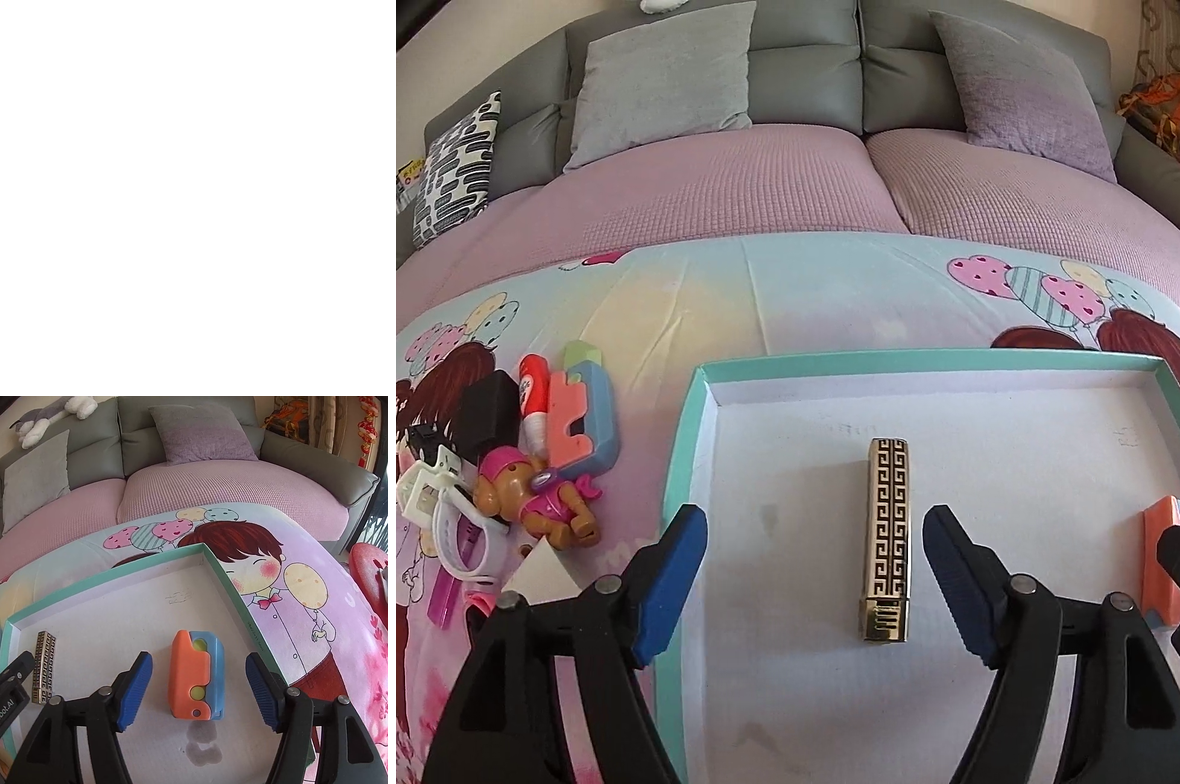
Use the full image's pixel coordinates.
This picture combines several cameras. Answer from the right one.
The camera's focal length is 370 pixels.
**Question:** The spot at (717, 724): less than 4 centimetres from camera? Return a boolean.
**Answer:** false

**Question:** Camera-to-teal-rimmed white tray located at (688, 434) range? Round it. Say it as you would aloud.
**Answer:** fifteen centimetres

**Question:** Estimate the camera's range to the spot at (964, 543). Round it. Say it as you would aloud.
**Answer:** eight centimetres

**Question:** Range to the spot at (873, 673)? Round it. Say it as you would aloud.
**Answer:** eleven centimetres

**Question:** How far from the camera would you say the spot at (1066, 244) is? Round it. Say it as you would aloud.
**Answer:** thirty-one centimetres

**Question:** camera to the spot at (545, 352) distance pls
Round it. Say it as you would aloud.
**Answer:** twenty-three centimetres

